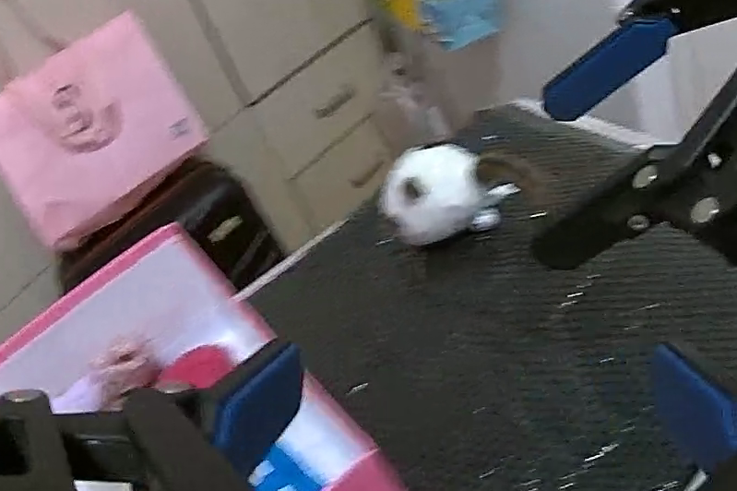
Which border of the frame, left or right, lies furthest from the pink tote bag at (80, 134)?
right

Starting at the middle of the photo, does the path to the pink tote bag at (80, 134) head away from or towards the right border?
away from

